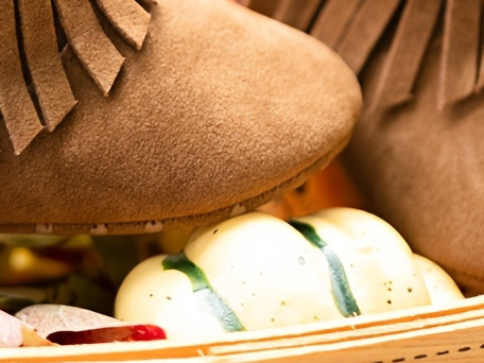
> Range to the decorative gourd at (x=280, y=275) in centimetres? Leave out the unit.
32.1
